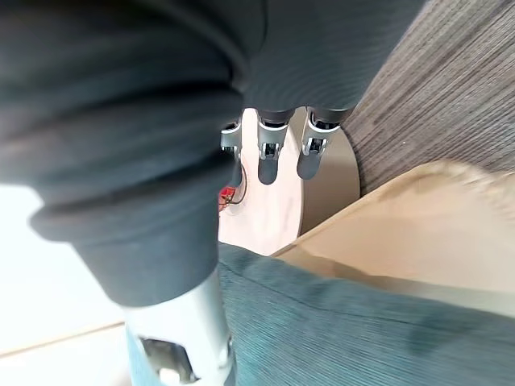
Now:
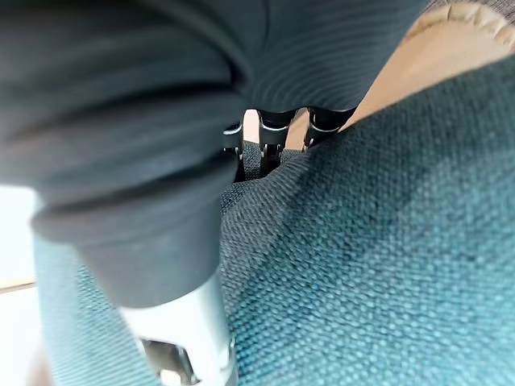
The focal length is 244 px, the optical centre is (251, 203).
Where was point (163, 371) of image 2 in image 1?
on the gripper
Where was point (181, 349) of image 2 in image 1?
moved
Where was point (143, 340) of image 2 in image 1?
on the gripper
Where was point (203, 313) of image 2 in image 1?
on the gripper
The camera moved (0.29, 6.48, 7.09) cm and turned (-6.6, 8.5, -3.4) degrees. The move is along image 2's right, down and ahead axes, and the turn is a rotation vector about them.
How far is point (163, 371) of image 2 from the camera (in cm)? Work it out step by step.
Same point in image 1: it moves with the camera, so can't triangulate
Depth: about 6.7 cm
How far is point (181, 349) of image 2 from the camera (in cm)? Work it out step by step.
Same point in image 1: it moved, so can't triangulate
Depth: about 6.6 cm
